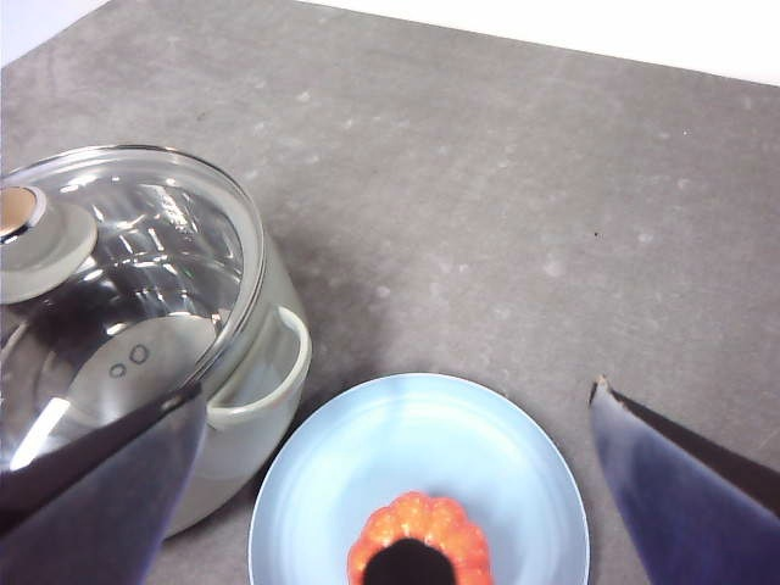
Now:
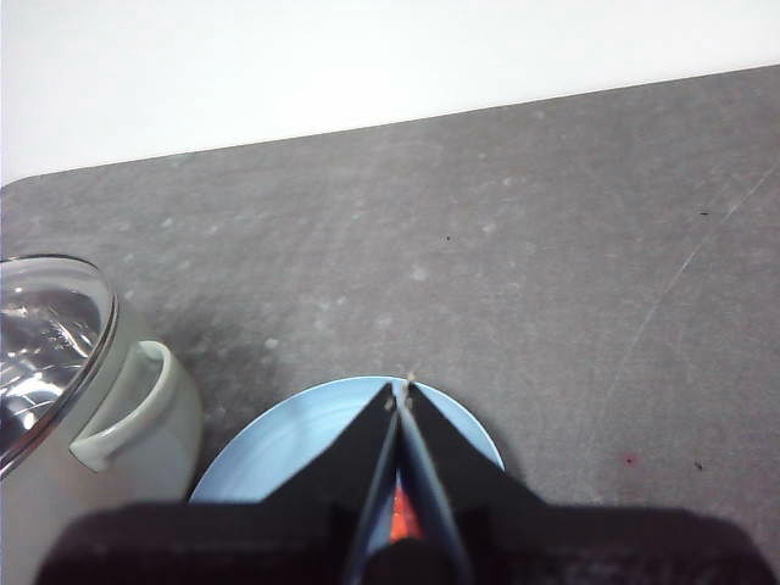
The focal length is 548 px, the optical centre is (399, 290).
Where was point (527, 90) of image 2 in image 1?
[743, 65]
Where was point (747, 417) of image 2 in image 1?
out of view
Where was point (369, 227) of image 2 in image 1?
[513, 186]
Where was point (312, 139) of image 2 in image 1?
[476, 39]
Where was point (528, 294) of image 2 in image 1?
[664, 341]
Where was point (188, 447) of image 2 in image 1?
[294, 402]
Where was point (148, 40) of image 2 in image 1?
out of view
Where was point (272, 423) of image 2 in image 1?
[371, 392]
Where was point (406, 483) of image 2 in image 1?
on the gripper
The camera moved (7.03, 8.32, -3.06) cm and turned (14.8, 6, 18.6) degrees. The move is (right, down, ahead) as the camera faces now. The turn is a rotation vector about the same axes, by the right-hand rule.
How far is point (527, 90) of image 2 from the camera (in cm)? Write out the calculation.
In image 1: (743, 65)
Lens distortion: small
Without the rotation = (743, 65) rotated by (-14.8, -6, -18.6) degrees = (589, 148)
Parallax in x = 589 - 527 = 62 px
Pixels from centre = 589 - 399 = 190 px
Depth = (focal length * move right - pixels from centre * move ahead) / parallax = (548 * 7.03 - 190 * (-3.06)) / 62 = (3852.44 - (-581.4)) / 62 = 4433.84 / 62 = 71.5 cm
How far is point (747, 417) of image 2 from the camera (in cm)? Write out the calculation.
In image 1: out of view, so can't triangulate
Depth ≈ 33.0 cm
